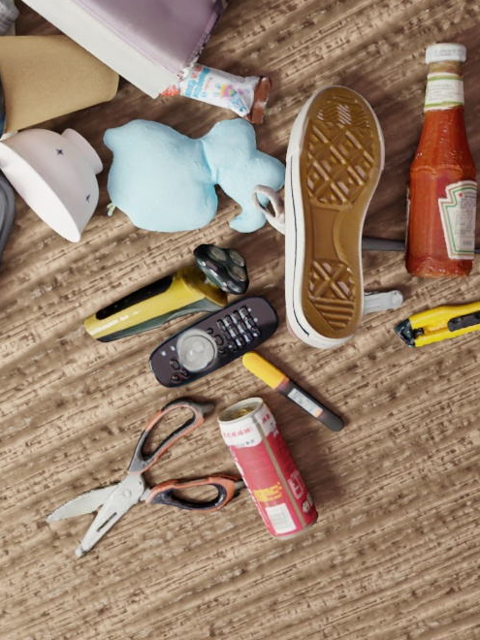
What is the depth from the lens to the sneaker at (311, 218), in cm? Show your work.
Edges: (338, 85), (301, 341)
True span across the view ≈ 23.1 cm
Span in pixels = sqrt((338 - 301)^2 + (341 - 85)^2) = 259 px
Focal length ≈ 890 px
Distance = focal length * true span / span in pixels = 890 * 23.1 / 259 = 79.4 cm
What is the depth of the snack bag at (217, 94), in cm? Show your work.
Edges: (163, 91), (262, 120)
True span across the view ≈ 9.5 cm
Span in pixels = sqrt((262 - 163)^2 + (120 - 91)^2) = 103 px
Distance = focal length * true span / span in pixels = 890 * 9.5 / 103 = 82.1 cm
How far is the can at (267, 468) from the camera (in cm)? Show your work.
Edges: (235, 402), (297, 534)
True span across the view ≈ 14.4 cm
Span in pixels = sqrt((297 - 235)^2 + (534 - 402)^2) = 146 px
Distance = focal length * true span / span in pixels = 890 * 14.4 / 146 = 87.8 cm
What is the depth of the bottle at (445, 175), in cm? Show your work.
Edges: (448, 42), (439, 278)
True span across the view ≈ 21.0 cm
Span in pixels = sqrt((448 - 439)^2 + (278 - 42)^2) = 236 px
Distance = focal length * true span / span in pixels = 890 * 21.0 / 236 = 79.2 cm
